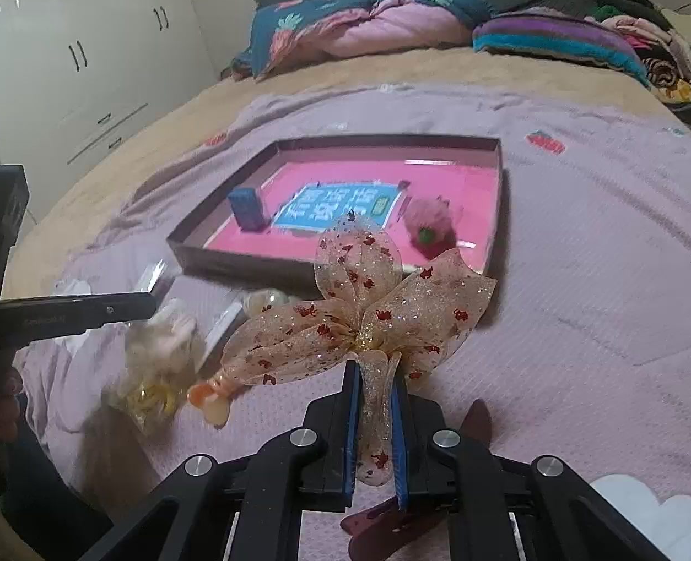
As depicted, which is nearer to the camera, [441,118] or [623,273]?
[623,273]

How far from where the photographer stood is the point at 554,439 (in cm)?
14.4

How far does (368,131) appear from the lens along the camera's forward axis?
1.523 feet

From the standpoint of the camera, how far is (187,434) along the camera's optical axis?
0.202 metres

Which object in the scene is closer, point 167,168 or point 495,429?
point 495,429

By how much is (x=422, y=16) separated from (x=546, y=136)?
98.8cm

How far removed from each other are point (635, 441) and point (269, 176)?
1.581ft

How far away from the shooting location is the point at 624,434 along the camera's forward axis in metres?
0.128

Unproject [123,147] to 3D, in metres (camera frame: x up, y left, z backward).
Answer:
(0.543, 0.920, -1.092)

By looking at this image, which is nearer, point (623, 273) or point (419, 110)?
point (623, 273)

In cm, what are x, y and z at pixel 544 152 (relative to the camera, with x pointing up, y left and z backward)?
(16.2, -24.2, -34.5)

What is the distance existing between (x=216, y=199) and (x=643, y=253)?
0.448 meters

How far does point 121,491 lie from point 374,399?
0.748 ft

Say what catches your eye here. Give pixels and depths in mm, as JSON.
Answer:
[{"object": "dark red clip", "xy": [393, 527], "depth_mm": 129}, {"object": "glittery peach bow hair clip", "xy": [360, 307], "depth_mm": 141}]

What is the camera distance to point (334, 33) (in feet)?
3.447

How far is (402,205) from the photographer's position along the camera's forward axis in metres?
0.323

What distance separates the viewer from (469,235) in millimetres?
274

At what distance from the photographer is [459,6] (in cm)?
89.2
